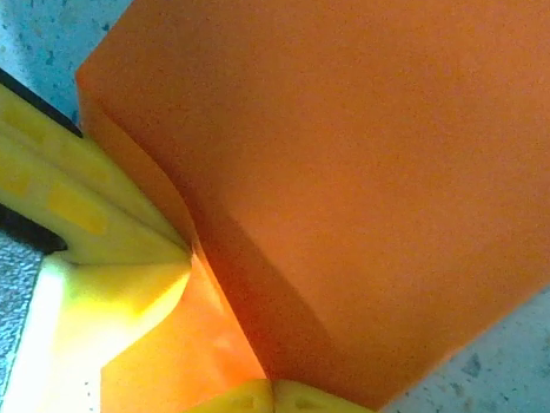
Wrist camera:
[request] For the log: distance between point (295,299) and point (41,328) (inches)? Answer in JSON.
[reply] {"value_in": 1.8}
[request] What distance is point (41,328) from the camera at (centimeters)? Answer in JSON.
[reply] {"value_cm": 6.3}
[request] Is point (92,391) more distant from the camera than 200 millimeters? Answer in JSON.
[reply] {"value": false}
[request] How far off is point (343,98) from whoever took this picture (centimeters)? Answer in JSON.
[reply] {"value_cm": 8.4}
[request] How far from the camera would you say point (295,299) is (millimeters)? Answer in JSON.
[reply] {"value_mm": 90}
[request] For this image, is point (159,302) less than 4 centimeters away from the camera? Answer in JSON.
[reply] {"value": false}
